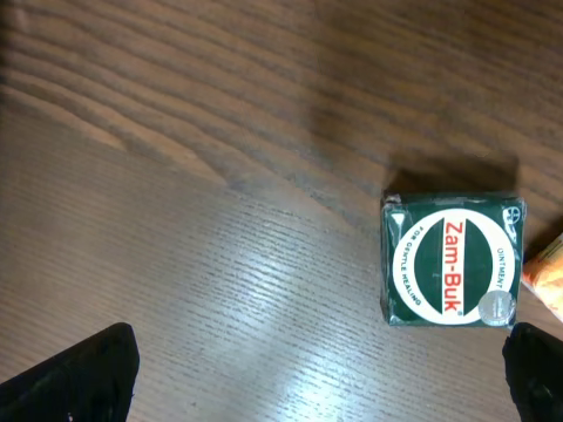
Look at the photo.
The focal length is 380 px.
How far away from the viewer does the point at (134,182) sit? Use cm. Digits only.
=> 22.0
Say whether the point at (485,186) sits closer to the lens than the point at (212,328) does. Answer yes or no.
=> Yes.
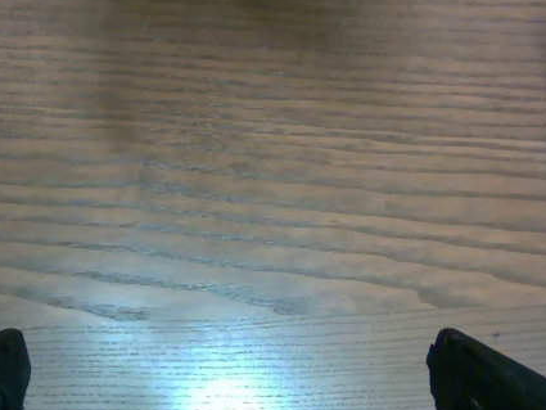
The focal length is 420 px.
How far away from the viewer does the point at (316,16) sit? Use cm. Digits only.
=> 20.8
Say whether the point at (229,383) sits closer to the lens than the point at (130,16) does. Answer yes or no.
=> No.
